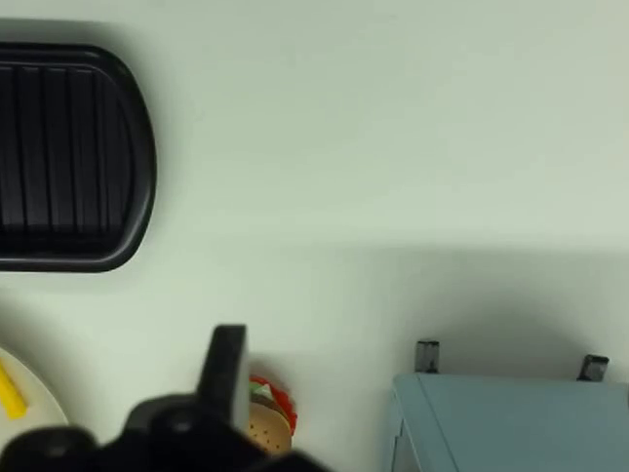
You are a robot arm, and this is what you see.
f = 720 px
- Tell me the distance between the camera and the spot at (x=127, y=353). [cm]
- 54.4 centimetres
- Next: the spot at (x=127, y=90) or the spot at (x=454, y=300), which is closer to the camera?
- The spot at (x=127, y=90)
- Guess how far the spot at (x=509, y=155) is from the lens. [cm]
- 52.1 centimetres
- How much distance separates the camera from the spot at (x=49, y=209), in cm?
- 50.7 centimetres
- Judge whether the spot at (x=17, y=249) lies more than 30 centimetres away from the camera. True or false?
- True
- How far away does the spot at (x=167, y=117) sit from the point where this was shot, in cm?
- 49.9 centimetres
